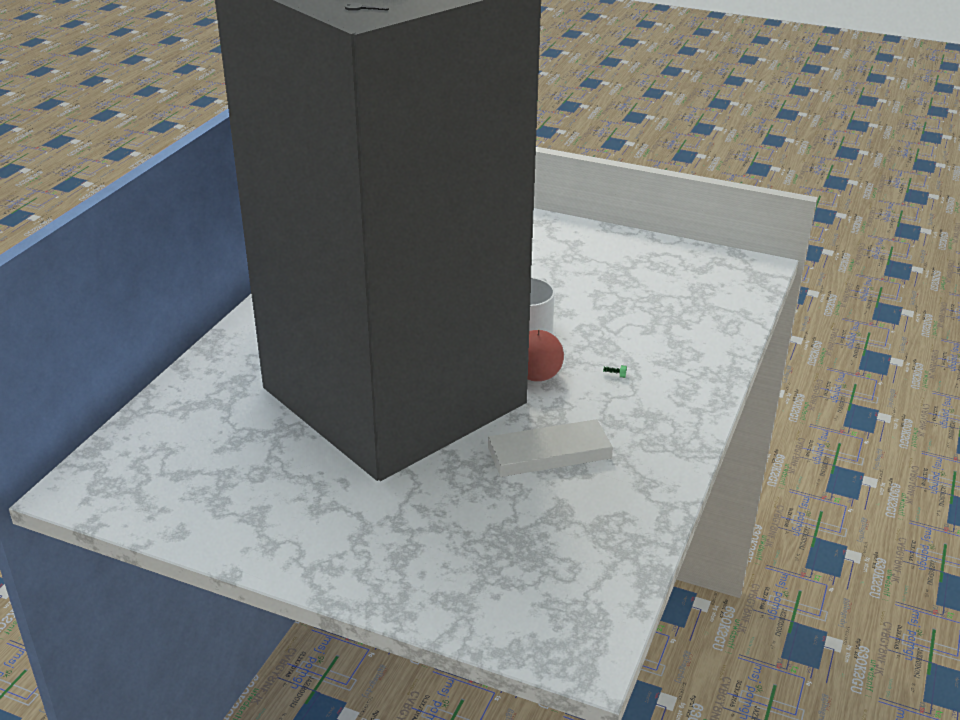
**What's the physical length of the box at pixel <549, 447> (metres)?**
Probably 0.16 m.

